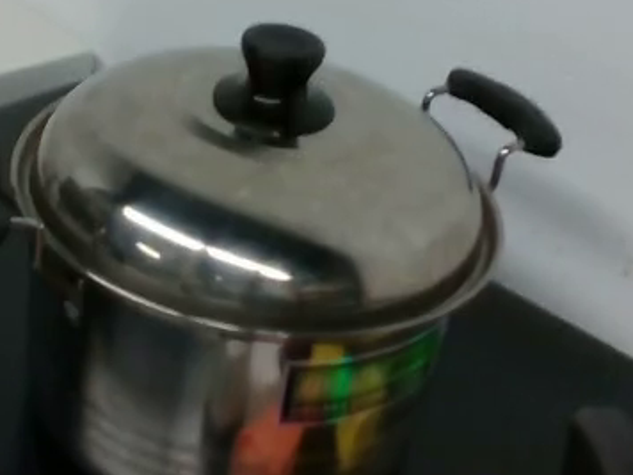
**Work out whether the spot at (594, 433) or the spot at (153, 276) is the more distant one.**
spot at (153, 276)

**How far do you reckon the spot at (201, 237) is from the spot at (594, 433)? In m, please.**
0.311

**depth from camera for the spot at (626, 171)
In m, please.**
0.628

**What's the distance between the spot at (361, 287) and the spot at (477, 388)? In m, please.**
0.210

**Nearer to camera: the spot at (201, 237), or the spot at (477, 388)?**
spot at (201, 237)

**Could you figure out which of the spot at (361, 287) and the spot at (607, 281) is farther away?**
spot at (607, 281)

